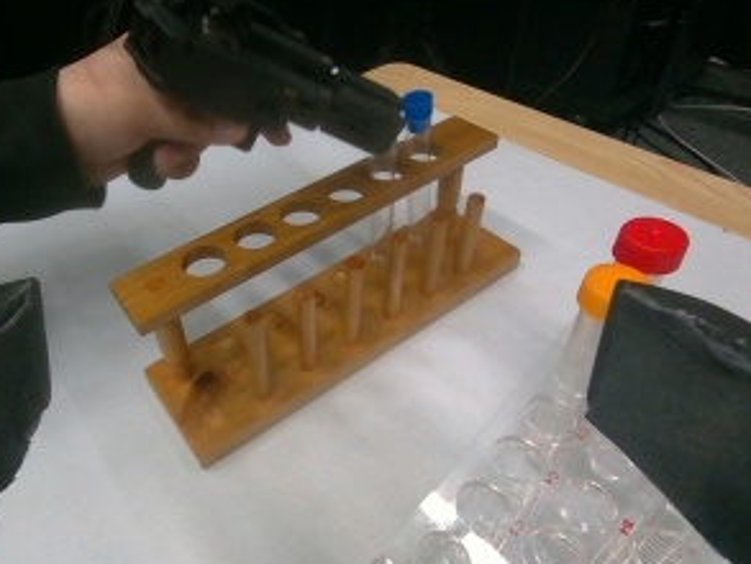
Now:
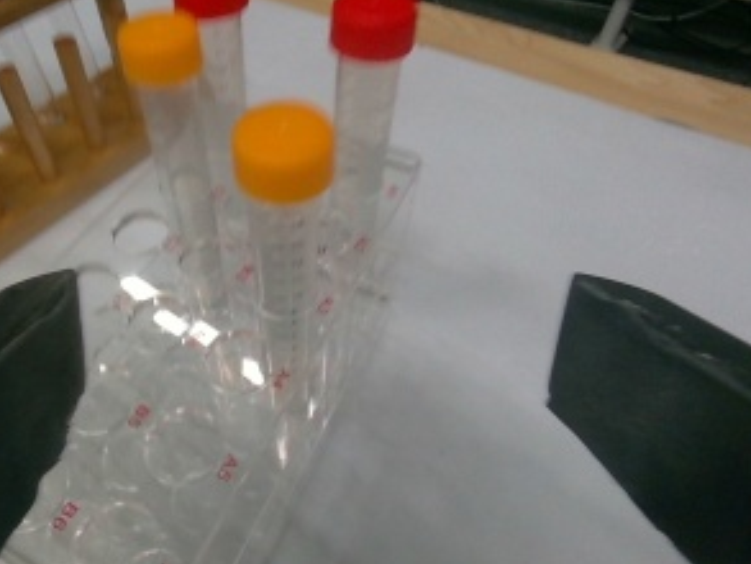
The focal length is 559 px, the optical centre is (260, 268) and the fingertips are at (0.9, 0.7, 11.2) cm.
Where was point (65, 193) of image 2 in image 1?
[404, 328]
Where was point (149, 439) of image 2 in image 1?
out of view
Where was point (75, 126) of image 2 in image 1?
[417, 271]
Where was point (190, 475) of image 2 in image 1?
out of view
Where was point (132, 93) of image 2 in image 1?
[464, 252]
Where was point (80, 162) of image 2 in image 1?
[415, 301]
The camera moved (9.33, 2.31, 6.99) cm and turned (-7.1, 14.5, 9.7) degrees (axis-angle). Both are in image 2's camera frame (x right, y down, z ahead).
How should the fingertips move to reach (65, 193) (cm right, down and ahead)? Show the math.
Match in image 1: (404, 328)
Lens distortion: small
With the camera's turn undone = (404, 328) rotated by (7.1, -14.5, -9.7) degrees = (262, 245)
Shift in x = 262 - 65 = 197 px
Pixels from centre = 262 - 260 = 2 px
Depth = (focal length · move right - pixels from centre · move ahead) / shift = (559 · 9.33 - 2 · 6.99) / 197 = (5215.47 - 13.98) / 197 = 5201.49 / 197 = 26.4 cm
Right of the camera = (x - centre x) · depth / focal length = (65 - 260) · 26.4 / 559 = -9.2 cm
Down from the camera = (y - centre y) · depth / focal length = (193 - 268) · 26.4 / 559 = -3.5 cm
From the fingertips = (right, down, depth) - fingertips = (-9.2, -3.5, 26.4) - (0.9, 0.7, 11.2) = (-10.1, -4.2, 15.2) cm
Between the fingers? no
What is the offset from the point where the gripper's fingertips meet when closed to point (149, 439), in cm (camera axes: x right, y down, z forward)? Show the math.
Match in image 1: out of view, so can't triangulate
Depth by eye ≈ 12.5 cm
Right of the camera = (x - centre x) · depth / focal length = (149 - 260) · 12.5 / 559 = -2.5 cm
Down from the camera = (y - centre y) · depth / focal length = (439 - 268) · 12.5 / 559 = 3.8 cm
From the fingertips = (right, down, depth) - fingertips = (-2.5, 3.8, 12.5) - (0.9, 0.7, 11.2) = (-3.4, 3.1, 1.3) cm
Between the fingers? no
